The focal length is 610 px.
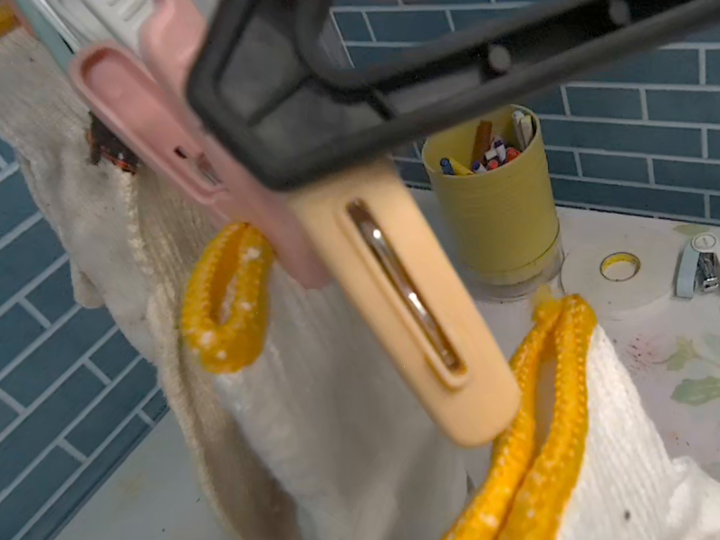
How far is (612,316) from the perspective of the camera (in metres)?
0.543

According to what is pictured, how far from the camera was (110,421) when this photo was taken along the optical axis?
2.358 feet

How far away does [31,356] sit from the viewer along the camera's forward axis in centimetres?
65.8

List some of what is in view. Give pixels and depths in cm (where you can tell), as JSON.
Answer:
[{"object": "white glove", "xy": [625, 498]}, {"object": "cream gloves", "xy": [100, 188]}, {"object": "beige clip", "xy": [401, 302], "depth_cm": 8.0}]

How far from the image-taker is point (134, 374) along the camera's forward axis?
72.9cm

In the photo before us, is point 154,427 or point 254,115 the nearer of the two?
point 254,115

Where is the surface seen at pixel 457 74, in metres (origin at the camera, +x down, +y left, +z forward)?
(-0.021, -0.012, 0.072)

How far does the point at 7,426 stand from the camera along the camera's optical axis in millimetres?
654

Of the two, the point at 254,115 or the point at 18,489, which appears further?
the point at 18,489

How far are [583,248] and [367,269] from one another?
23.39 inches

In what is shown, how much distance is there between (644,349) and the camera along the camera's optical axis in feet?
1.650

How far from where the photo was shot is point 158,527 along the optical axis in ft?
1.989

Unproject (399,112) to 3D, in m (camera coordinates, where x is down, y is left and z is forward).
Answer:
(-0.017, -0.005, 0.073)

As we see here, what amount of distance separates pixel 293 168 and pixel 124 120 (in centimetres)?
8.6

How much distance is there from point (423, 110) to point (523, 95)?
0.040ft

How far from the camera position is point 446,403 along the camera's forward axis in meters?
0.083

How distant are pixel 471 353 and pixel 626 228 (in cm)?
60.2

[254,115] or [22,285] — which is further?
[22,285]
